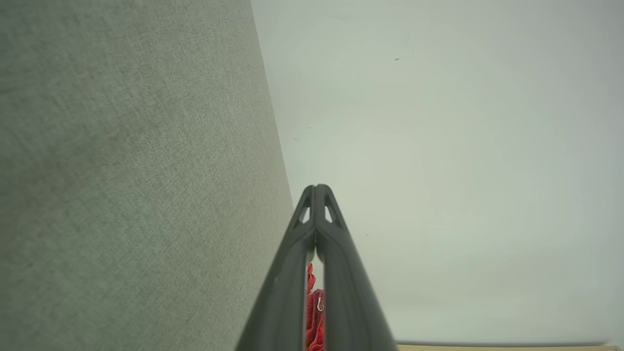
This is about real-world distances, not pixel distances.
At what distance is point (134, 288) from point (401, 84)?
0.497 meters

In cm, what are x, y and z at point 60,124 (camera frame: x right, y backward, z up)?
(-12.2, -10.5, 3.0)

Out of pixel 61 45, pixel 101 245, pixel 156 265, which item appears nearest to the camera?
pixel 61 45

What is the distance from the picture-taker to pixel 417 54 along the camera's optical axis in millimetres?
426

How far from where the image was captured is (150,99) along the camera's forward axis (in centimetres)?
15.5

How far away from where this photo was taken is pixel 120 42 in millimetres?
134

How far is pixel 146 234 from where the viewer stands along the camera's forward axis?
0.504 feet

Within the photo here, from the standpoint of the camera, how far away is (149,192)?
0.511ft

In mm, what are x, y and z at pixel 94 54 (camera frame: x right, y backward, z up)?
(-119, -120, 71)

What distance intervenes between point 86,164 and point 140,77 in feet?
0.218

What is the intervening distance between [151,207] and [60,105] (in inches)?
2.98

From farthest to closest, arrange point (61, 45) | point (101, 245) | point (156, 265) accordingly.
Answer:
point (156, 265)
point (101, 245)
point (61, 45)

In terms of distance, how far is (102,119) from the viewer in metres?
0.126

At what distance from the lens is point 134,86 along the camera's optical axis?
0.471 ft

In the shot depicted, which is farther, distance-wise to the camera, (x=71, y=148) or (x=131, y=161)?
(x=131, y=161)

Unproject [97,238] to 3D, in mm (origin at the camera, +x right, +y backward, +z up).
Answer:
(-119, -123, -29)

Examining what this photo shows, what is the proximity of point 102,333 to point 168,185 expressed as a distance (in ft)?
0.316

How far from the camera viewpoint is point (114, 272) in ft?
0.434

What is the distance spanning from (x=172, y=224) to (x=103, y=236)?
0.152ft

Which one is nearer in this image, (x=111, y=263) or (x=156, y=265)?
(x=111, y=263)

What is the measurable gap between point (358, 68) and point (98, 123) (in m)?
0.435

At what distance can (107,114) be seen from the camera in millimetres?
129
